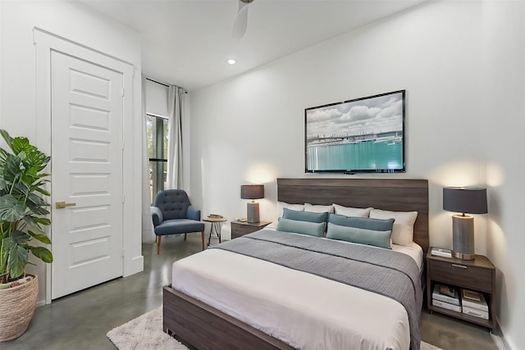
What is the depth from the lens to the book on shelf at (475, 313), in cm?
216.8
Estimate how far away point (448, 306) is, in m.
2.303
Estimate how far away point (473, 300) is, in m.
2.215
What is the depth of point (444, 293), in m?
2.355
